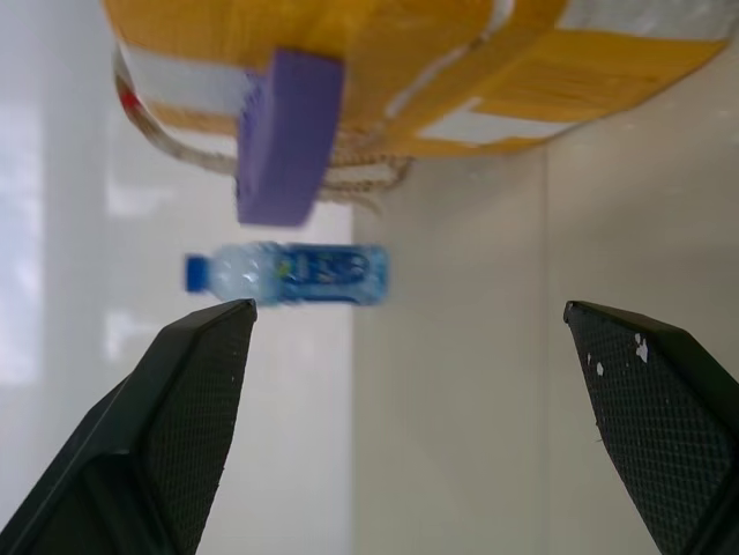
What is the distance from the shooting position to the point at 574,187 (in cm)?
23.9

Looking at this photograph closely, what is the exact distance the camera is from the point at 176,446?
0.066m

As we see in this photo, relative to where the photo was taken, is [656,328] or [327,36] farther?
[327,36]

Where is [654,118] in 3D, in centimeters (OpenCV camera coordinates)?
(12.4, -7.0, 19.5)

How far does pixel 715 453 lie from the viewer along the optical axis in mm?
61

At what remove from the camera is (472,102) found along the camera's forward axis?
0.184 metres

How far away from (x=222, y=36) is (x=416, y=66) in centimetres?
6.0

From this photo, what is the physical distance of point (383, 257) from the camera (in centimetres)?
50.3

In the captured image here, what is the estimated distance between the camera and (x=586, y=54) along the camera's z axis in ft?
0.499

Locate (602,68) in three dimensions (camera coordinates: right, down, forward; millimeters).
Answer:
(85, -76, 163)

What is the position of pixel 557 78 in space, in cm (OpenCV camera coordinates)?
(7.0, -7.5, 16.7)

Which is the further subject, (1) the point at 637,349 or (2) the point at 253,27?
(2) the point at 253,27

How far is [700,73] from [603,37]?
0.064 m

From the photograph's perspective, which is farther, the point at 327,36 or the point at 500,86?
the point at 500,86

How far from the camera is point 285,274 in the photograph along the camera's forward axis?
1.544 ft

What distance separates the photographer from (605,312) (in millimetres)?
91

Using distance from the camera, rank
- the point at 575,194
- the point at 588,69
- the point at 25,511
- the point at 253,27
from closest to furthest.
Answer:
the point at 25,511, the point at 253,27, the point at 588,69, the point at 575,194

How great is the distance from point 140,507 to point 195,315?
1.39 inches

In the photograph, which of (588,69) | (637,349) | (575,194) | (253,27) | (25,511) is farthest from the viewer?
(575,194)

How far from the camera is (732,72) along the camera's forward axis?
16.5 centimetres

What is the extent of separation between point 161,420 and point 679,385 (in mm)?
76

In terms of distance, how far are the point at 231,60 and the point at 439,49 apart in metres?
0.064

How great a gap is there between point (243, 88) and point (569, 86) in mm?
123
